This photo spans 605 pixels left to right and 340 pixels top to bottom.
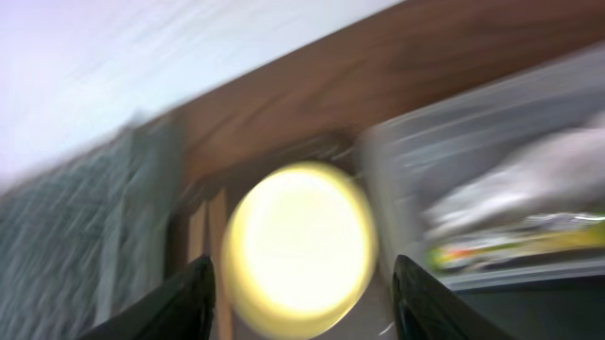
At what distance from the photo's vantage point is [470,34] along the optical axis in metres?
0.344

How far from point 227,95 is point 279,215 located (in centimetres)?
23.5

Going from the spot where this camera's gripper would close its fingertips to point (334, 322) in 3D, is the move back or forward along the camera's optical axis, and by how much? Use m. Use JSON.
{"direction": "forward", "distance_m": 0.216}

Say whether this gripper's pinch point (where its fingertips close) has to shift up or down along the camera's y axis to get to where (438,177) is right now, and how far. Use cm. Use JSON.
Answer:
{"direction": "up", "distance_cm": 2.6}

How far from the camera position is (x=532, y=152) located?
27.7 centimetres

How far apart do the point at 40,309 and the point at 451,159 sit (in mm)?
720

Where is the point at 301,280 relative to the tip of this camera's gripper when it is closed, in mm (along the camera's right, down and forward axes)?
(2, 94, 259)

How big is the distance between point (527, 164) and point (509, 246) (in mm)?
75

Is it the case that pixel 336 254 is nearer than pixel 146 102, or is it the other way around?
pixel 336 254

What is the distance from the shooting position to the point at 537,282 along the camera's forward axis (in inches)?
10.04

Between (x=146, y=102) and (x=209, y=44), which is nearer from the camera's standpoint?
(x=209, y=44)

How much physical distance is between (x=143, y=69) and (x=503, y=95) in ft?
1.600

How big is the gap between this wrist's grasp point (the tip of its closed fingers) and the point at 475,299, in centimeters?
25.1

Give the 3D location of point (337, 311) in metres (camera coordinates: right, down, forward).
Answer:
(0.039, 0.148, 0.318)

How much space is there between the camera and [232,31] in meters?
0.423

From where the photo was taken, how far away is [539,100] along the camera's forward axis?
11.49 inches

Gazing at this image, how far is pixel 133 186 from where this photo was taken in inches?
16.43

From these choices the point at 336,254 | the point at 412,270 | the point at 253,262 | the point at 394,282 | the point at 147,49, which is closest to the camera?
the point at 412,270

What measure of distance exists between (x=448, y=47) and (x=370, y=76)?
3.67 inches

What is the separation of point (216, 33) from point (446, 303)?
17.48 inches

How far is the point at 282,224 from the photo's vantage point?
1.261 feet

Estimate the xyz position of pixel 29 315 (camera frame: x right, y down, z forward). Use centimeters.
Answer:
(-49.5, 27.0, 55.9)

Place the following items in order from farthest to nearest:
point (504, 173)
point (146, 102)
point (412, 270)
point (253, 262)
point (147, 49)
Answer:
1. point (146, 102)
2. point (147, 49)
3. point (253, 262)
4. point (504, 173)
5. point (412, 270)

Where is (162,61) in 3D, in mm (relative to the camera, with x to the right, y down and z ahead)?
(-209, -163, 464)

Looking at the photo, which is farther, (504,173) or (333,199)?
(333,199)

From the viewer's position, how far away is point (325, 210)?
0.360 meters

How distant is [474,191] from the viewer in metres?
0.289
